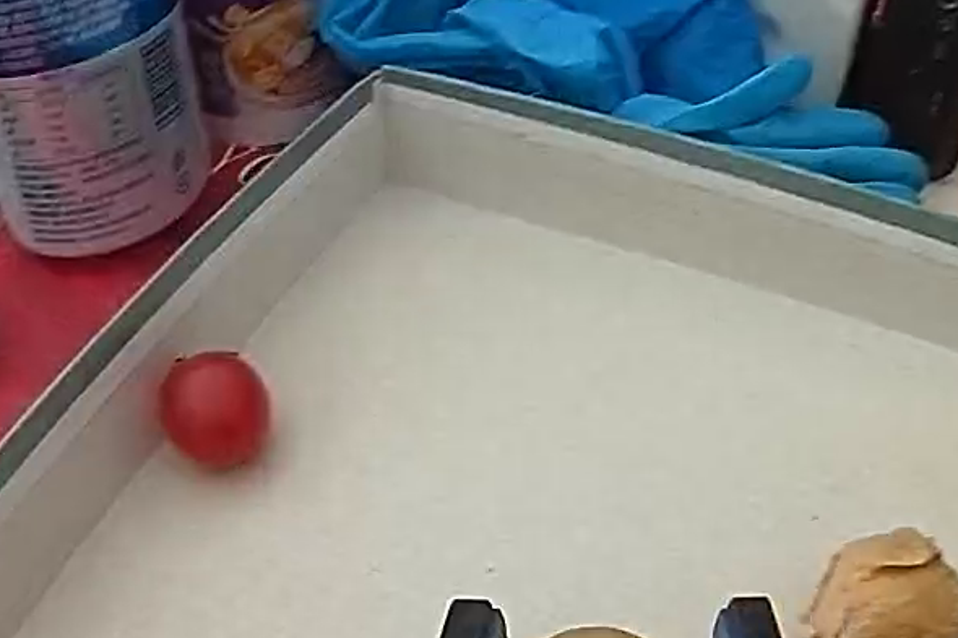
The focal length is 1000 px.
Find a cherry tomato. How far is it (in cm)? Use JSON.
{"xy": [208, 396], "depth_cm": 18.3}
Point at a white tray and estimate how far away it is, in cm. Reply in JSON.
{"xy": [578, 367], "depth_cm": 22.0}
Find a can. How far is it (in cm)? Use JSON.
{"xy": [64, 17], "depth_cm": 19.5}
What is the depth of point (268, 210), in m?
0.214
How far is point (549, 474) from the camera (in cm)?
19.9
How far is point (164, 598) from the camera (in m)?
0.171
